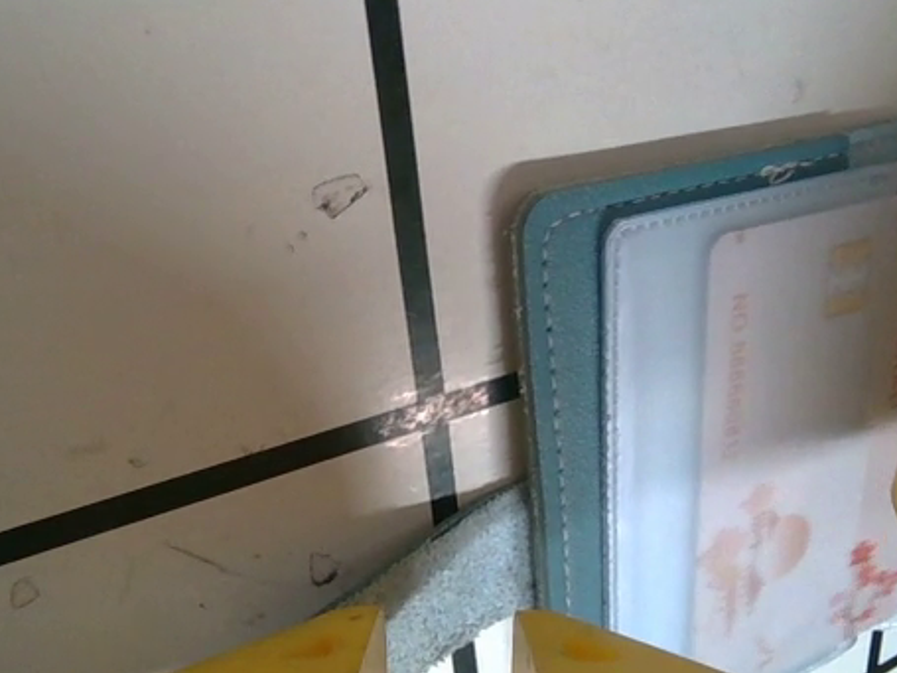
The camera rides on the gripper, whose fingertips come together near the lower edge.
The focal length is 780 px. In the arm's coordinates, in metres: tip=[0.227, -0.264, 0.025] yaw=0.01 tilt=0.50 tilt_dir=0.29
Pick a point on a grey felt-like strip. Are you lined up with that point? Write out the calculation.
Grey felt-like strip: at (442, 575)
Where the gripper would land: (397, 581)
Gap right in the image ≈ 0.006 m
Gap up in the image ≈ -0.001 m
Image right, in the arm's axes = (cos(yaw), sin(yaw)) = (cos(0.01), sin(0.01)) = (1.000, 0.010)
Image up, in the arm's axes = (-sin(yaw), cos(yaw)) = (-0.010, 1.000)
Move = gap right × image right + gap up × image up = 0.006 × (1.000, 0.010) + (-0.001) × (-0.010, 1.000) = (0.006, -0.001) m
Target = tip + move = (0.227, -0.264) + (0.006, -0.001) = (0.233, -0.265) m
Length of the move = √(0.006² + (-0.001)²) = 0.006 m
Lined up (within 0.02 m)? 0.006 < 0.02, so yes
